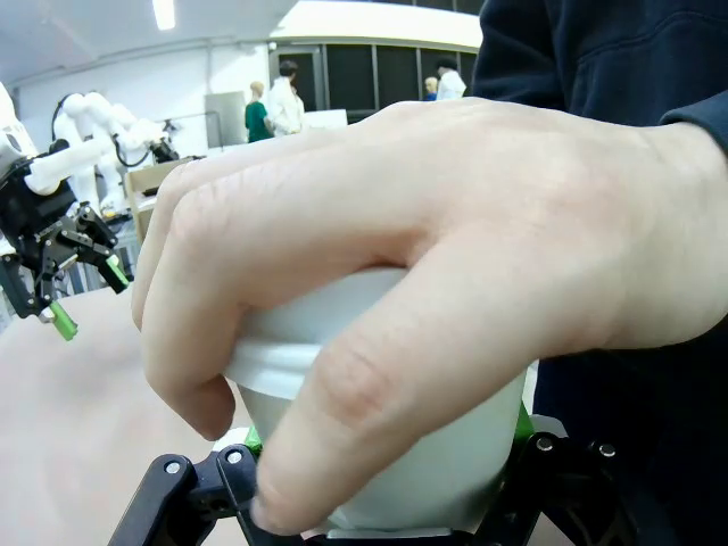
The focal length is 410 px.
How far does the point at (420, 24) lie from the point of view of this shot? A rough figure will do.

5.9m

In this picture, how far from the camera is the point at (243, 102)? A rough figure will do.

5.4m

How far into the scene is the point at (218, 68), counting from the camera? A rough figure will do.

5.3m

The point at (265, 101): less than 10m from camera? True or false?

True

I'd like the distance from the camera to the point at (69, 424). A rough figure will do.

0.3m

